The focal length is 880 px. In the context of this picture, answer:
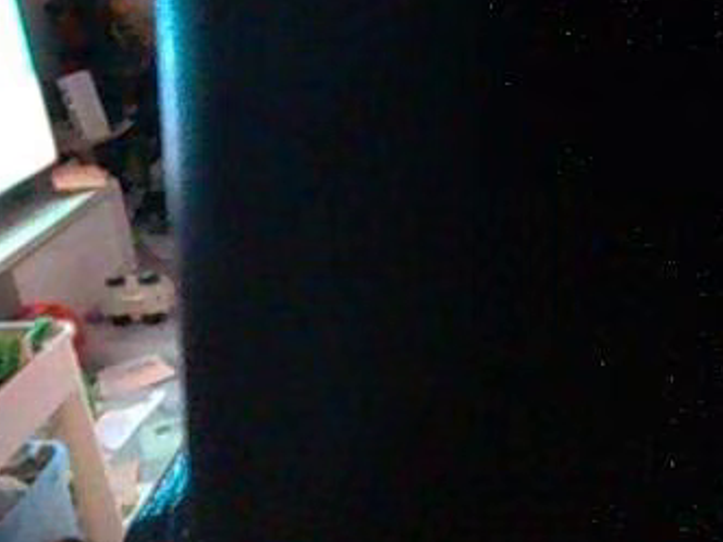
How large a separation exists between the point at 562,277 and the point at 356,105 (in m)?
0.016

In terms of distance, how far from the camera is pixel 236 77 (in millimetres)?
49

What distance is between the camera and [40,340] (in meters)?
1.244

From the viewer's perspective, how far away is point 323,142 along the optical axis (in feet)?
0.165

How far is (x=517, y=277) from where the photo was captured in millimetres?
52

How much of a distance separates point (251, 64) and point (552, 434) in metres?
0.029

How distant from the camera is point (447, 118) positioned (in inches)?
1.97

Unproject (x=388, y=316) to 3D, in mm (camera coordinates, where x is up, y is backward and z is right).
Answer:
(-3, -54, 2)

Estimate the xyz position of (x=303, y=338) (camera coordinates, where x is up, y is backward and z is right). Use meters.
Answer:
(-0.004, -0.054, -0.004)

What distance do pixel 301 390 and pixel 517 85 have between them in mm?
23

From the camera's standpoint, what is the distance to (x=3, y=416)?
1.098 m

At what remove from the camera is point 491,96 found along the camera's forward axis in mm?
50

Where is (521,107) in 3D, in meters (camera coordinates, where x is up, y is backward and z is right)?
(0.009, -0.050, 0.009)

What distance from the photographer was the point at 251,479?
0.057 meters

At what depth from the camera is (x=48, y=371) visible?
1.203 metres
